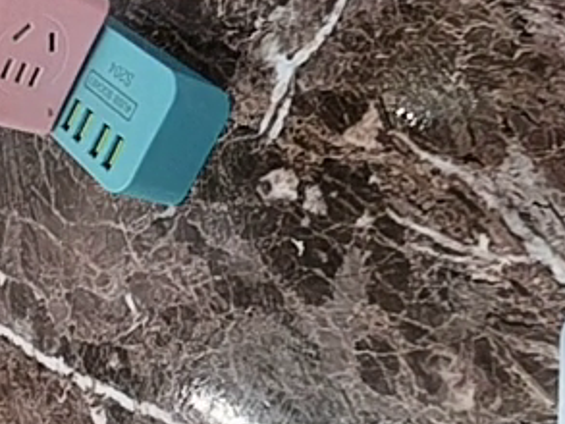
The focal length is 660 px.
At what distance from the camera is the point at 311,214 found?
22.1 centimetres

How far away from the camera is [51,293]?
0.950 feet

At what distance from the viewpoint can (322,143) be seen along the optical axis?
0.222 metres

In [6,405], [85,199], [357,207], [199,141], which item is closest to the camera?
[357,207]

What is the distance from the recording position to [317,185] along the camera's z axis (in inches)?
8.71

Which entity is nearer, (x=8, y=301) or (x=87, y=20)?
(x=87, y=20)

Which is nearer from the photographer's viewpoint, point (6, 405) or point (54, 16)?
point (54, 16)

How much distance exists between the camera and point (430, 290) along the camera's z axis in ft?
0.647

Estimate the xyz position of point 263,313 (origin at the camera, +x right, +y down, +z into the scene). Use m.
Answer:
(-0.007, 0.035, 0.228)

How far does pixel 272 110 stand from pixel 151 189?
0.052m

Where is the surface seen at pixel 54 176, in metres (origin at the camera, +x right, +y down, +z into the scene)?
(-0.106, -0.015, 0.295)

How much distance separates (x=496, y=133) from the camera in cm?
19.1

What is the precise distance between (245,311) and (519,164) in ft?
0.350

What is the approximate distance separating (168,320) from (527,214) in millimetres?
139

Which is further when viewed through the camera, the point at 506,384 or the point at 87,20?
the point at 87,20

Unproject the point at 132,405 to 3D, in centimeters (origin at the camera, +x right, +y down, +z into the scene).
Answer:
(-6.2, 7.8, 25.7)

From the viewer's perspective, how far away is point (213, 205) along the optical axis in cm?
24.4

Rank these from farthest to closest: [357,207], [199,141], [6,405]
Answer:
[6,405] → [199,141] → [357,207]

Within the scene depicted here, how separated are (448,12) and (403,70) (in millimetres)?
24

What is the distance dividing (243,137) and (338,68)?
0.043m

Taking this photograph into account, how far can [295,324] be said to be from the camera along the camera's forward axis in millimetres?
221

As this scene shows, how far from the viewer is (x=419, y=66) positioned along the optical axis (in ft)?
0.677

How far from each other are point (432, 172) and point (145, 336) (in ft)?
0.429
